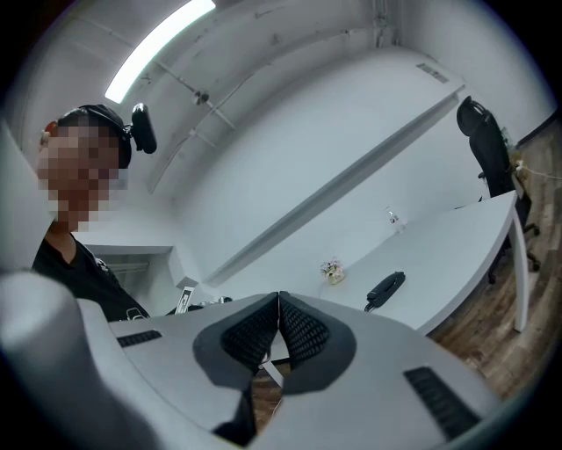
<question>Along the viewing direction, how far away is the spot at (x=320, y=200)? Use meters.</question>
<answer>1.245 meters.</answer>
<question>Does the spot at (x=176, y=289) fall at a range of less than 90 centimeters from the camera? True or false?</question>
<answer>False.</answer>
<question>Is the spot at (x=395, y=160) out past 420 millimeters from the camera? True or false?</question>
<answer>True.</answer>
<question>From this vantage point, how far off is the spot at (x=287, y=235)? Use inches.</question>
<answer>52.5 inches.</answer>
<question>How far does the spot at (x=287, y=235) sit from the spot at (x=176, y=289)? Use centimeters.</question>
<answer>211.8 centimeters.</answer>
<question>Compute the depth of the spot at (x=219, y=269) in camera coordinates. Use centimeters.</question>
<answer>143.6 centimeters.</answer>
